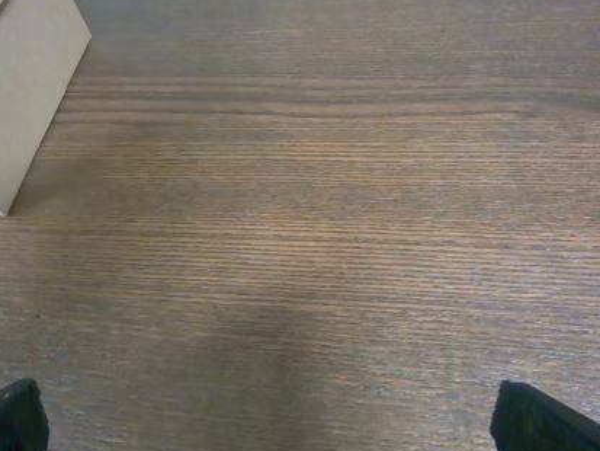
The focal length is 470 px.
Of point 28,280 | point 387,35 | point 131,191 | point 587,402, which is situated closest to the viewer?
point 587,402

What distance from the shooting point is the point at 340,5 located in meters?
0.29

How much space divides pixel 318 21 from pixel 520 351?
0.21m

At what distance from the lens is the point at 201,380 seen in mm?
181

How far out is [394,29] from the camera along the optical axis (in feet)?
0.90

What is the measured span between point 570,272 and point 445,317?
0.06 metres

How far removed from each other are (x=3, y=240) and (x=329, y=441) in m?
0.18

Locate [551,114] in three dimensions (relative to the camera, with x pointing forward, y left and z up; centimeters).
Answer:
(23.7, -12.2, 5.4)

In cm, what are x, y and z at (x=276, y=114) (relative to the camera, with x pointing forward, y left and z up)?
(24.8, 1.3, 5.8)

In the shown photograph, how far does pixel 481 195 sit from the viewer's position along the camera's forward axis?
0.708 feet

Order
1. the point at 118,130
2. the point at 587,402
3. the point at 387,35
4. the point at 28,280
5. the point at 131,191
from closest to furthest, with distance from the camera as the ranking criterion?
the point at 587,402 < the point at 28,280 < the point at 131,191 < the point at 118,130 < the point at 387,35

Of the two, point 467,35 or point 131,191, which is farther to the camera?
point 467,35

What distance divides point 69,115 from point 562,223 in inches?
10.01

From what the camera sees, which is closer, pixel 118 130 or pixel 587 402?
pixel 587 402

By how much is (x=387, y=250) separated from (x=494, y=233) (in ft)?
0.15

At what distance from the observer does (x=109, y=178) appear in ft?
0.77

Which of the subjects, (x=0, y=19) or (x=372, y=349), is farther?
(x=0, y=19)

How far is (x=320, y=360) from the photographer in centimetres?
18.3

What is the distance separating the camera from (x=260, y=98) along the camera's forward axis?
10.01 inches

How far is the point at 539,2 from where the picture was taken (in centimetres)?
27.8

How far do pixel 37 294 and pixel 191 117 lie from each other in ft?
0.38

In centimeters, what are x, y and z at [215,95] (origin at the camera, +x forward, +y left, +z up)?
(25.8, 4.7, 7.2)

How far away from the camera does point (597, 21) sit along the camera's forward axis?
267 millimetres
